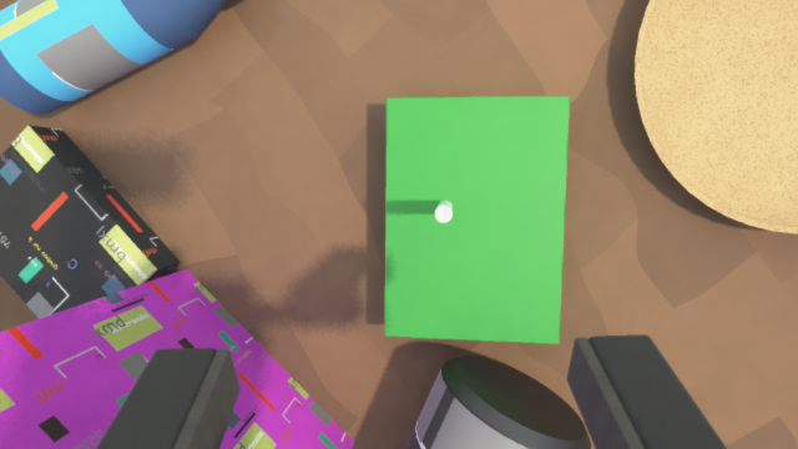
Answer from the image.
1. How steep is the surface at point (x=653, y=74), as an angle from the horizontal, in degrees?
roughly 34 degrees
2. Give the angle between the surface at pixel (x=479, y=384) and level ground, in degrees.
roughly 90 degrees
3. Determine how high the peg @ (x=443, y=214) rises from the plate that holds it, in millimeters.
roughly 41 mm
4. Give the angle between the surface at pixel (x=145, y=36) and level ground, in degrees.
roughly 63 degrees
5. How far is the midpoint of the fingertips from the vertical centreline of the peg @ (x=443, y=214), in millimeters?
roughly 25 mm
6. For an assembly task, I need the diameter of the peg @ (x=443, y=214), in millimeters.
roughly 6 mm
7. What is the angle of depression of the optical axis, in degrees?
roughly 82 degrees
